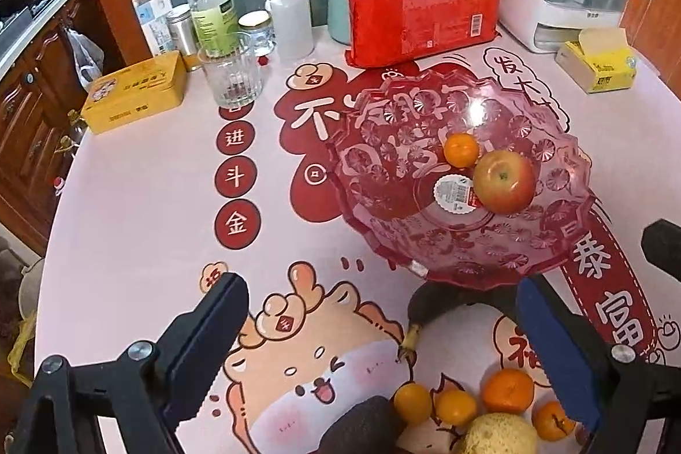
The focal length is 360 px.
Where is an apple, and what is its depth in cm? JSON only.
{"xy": [503, 181], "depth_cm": 34.3}
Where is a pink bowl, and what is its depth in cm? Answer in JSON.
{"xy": [380, 193], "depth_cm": 37.7}
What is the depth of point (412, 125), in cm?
42.6
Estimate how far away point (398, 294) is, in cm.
32.5
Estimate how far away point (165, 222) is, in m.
0.36
